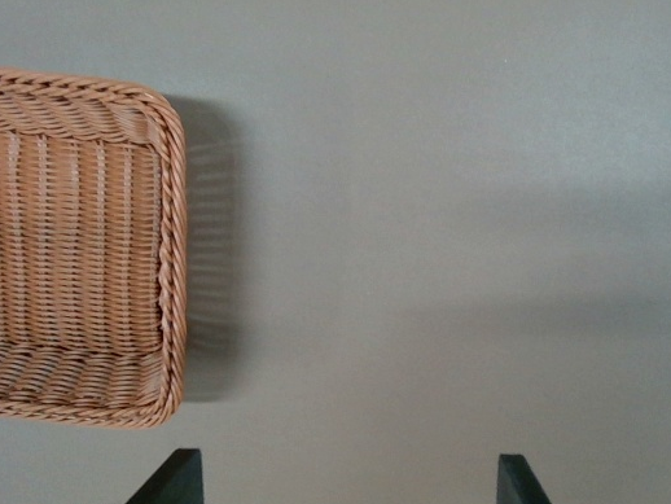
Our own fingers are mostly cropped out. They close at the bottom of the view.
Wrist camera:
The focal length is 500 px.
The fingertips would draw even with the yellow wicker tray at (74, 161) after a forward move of 23.4 cm.
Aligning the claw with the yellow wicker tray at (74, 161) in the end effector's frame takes 22.8 cm left and 14.2 cm up.
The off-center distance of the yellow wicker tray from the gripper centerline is 22.8 cm left.
